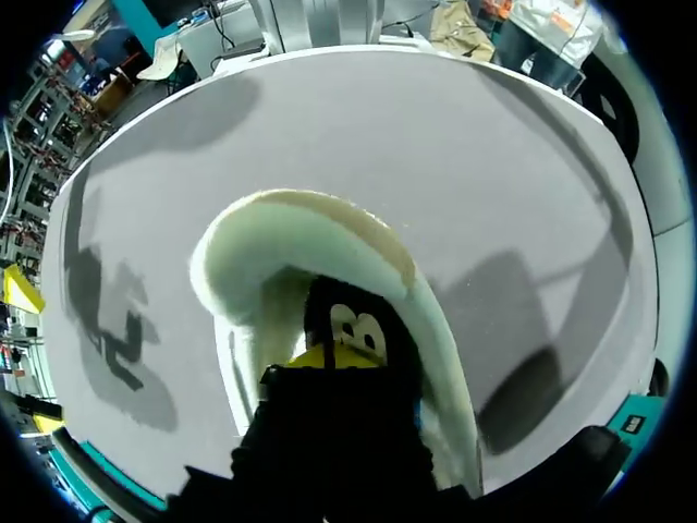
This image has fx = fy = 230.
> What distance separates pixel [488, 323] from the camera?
14.1cm, roughly.
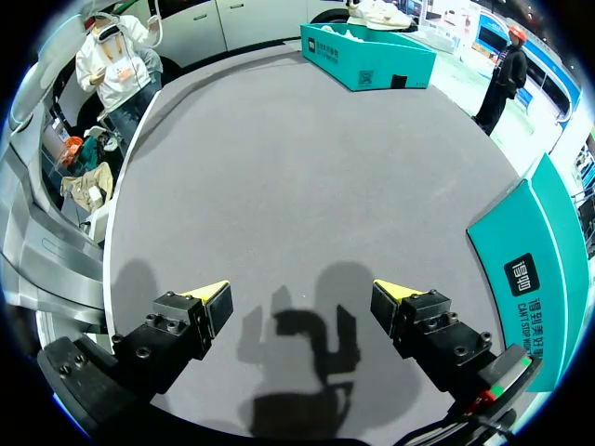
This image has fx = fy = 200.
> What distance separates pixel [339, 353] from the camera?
17.6cm, roughly.
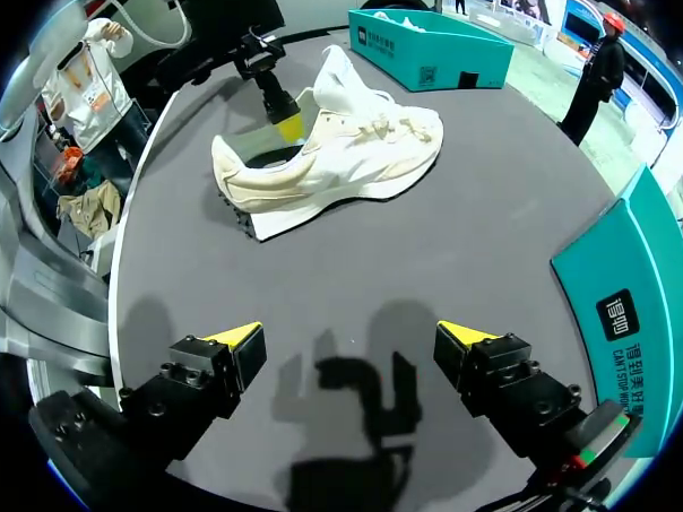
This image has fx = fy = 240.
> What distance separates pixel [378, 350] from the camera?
21.0cm, roughly.
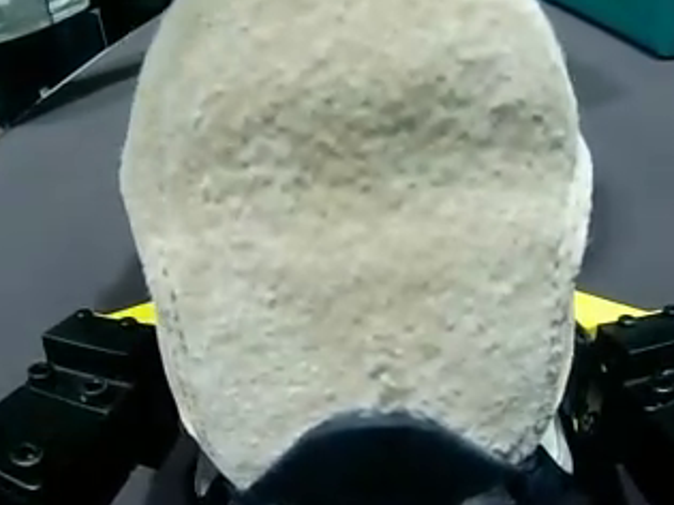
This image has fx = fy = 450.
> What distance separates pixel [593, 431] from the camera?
7.6cm, roughly.
